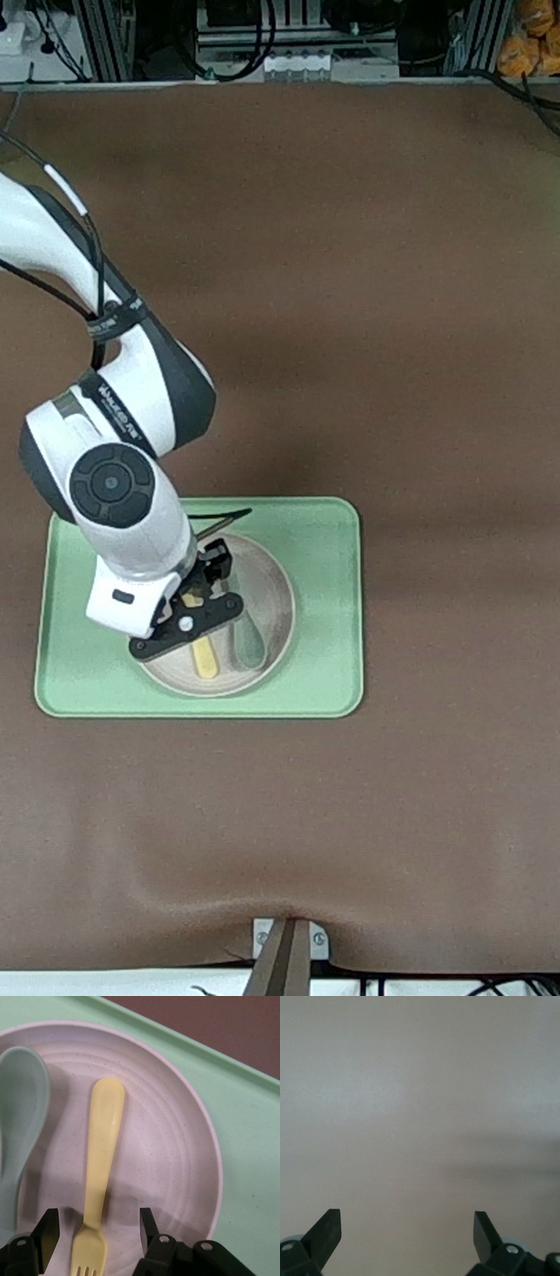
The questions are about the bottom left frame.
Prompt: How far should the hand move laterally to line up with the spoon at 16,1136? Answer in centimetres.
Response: Probably 5.4 centimetres to the left.

